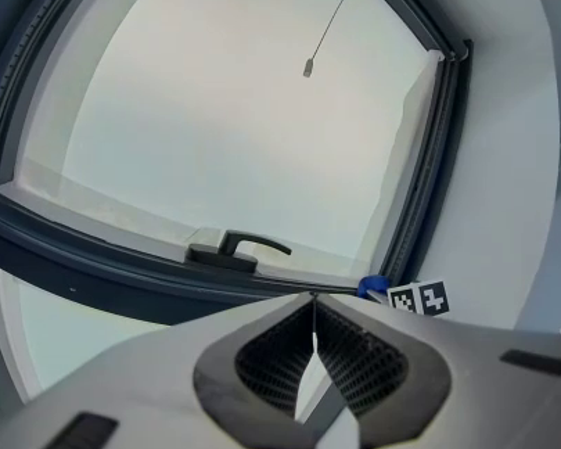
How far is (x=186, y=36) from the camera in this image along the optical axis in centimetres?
24.5

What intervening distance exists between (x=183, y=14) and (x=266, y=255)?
0.46 m

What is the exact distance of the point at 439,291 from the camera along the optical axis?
0.28m

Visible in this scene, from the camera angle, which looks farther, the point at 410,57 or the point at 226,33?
the point at 410,57

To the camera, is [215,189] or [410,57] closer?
[215,189]

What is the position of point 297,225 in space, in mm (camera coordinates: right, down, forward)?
(33, 2, 420)

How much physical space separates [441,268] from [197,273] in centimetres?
50.8

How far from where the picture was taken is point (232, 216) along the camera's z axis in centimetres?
36.8

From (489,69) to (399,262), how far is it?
2.036ft

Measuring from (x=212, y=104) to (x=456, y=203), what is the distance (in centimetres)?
56.7

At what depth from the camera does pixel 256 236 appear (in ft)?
1.20

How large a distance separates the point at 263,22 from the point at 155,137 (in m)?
0.27

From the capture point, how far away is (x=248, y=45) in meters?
0.28

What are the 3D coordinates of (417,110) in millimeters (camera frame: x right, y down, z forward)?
(379, -312, 448)

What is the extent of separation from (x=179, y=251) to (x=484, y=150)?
687mm

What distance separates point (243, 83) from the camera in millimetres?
302

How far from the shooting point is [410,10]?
28.7 cm

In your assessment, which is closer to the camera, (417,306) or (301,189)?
(417,306)

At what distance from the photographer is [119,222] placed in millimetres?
305

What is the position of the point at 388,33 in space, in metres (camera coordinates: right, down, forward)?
(0.264, -0.481, 0.352)

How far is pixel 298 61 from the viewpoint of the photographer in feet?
1.04
